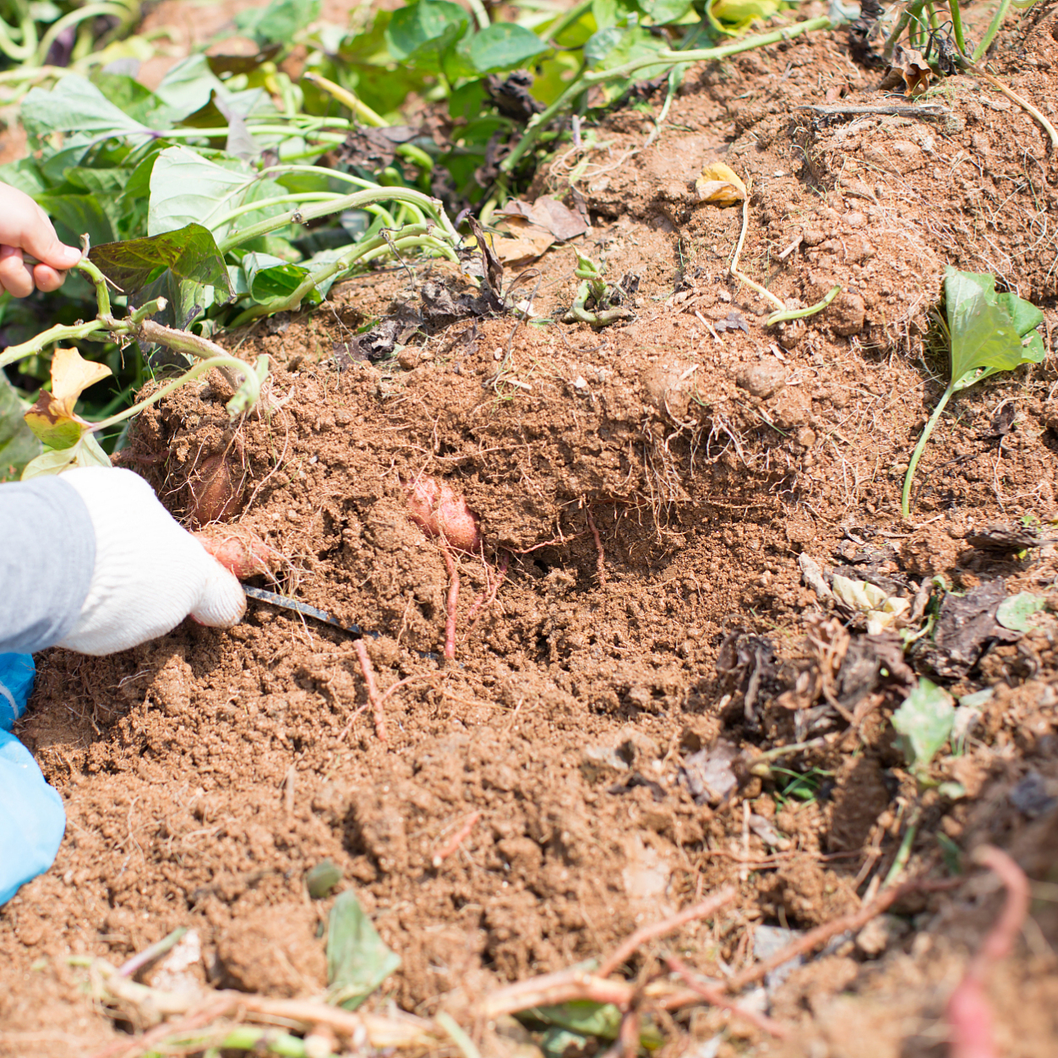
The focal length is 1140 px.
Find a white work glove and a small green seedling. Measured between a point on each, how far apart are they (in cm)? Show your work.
White work glove: pixel (144, 569), depth ~ 59.5 cm
Small green seedling: pixel (978, 344), depth ~ 64.2 cm
Gap across the image ~ 47.5 cm
Depth gap = 64.2 - 59.5 = 4.7 cm
Total distance = sqrt(gap across the image**2 + depth gap**2) = sqrt(47.5**2 + 4.7**2) = 47.7 cm
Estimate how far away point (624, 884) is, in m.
0.542
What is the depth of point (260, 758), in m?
0.631
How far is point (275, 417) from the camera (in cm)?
68.8
